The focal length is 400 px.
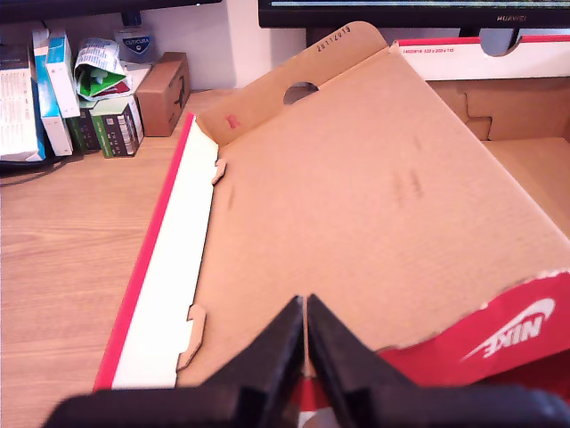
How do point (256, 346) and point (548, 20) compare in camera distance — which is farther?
point (548, 20)

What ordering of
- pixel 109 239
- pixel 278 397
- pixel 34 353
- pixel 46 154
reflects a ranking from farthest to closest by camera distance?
pixel 46 154
pixel 109 239
pixel 34 353
pixel 278 397

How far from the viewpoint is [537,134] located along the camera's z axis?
0.458 metres

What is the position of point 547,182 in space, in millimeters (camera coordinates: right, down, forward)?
(247, -39, 397)

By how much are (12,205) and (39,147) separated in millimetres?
63

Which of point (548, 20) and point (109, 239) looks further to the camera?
point (548, 20)

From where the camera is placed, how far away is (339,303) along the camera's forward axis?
198mm

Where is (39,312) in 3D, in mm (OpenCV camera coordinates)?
(-173, 61, 275)

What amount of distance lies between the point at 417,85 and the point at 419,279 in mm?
179

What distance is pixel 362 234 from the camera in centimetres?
22.2

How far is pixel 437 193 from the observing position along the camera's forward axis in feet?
0.692

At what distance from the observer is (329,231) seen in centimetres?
24.0

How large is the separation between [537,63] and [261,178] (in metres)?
0.304

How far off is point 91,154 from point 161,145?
0.074 m

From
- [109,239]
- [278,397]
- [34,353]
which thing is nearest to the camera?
[278,397]

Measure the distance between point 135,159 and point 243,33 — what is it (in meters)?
0.252

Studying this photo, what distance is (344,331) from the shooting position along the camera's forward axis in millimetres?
103

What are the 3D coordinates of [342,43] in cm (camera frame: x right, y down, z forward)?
(4.8, -18.1, 40.9)

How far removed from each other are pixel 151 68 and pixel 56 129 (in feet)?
0.546

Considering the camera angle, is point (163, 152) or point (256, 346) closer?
point (256, 346)

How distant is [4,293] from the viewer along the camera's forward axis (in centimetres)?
28.8

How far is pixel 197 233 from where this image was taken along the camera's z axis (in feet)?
1.016

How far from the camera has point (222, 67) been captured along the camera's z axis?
0.590 metres
